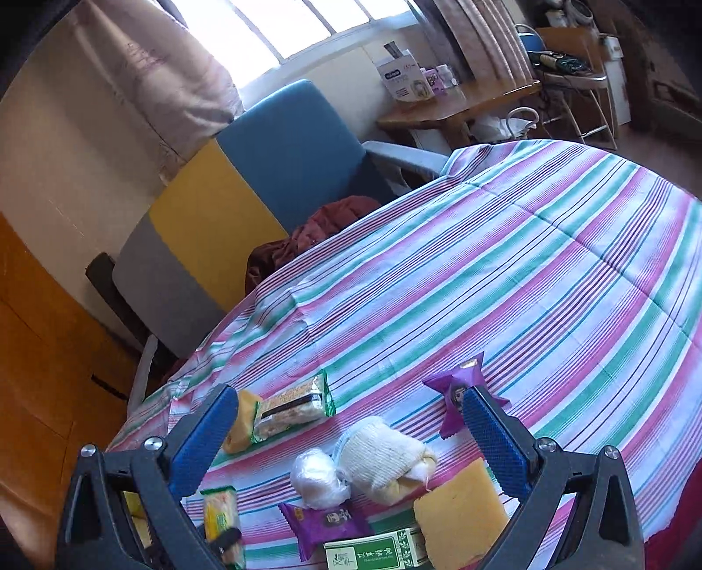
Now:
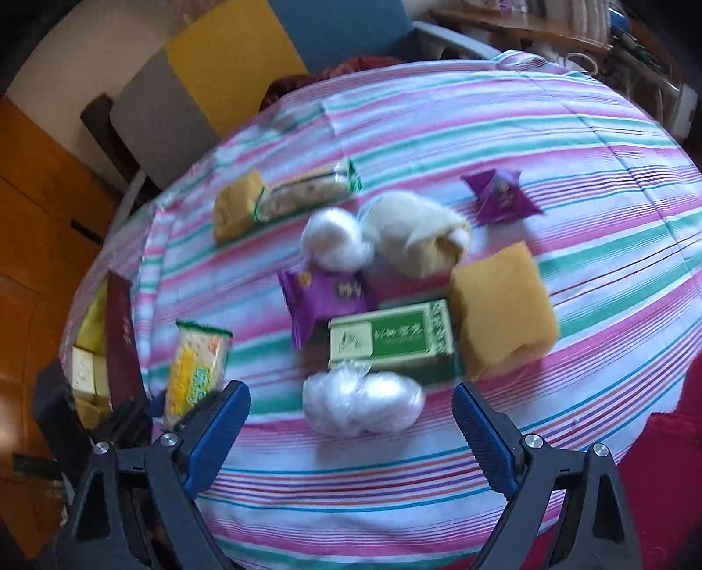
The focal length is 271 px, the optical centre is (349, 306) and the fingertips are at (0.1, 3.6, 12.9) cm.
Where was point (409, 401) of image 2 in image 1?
out of view
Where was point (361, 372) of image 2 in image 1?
out of view
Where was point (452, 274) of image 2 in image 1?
[413, 506]
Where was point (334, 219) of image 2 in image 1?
[313, 468]
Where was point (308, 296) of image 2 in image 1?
[304, 527]
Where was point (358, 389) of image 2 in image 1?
out of view
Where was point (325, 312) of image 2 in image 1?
[319, 538]
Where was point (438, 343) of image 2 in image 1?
[406, 560]
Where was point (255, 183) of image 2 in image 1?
[248, 404]
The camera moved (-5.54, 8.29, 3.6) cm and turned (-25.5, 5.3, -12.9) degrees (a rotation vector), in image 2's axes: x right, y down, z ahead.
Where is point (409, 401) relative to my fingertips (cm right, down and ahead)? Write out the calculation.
Match in image 1: out of view, so can't triangulate
Estimated depth ≈ 13.8 cm
Right of the camera ≈ 3.2 cm
Down from the camera ≈ 5.1 cm
Offset = (right, down, depth) - fingertips = (3.2, 5.1, 13.8) - (0.1, 3.6, 12.9) = (3.1, 1.5, 0.9) cm
Is that point where the fingertips would close? maybe
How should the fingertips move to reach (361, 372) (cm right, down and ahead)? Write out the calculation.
Match in image 1: out of view, so can't triangulate
Estimated depth ≈ 14.9 cm
Right of the camera = (x - centre x) · depth / focal length = (361 - 349) · 14.9 / 271 = 0.7 cm
Down from the camera = (y - centre y) · depth / focal length = (372 - 306) · 14.9 / 271 = 3.6 cm
Offset = (right, down, depth) - fingertips = (0.7, 3.6, 14.9) - (0.1, 3.6, 12.9) = (0.6, 0.0, 2.0) cm
Is that point where the fingertips would close? no
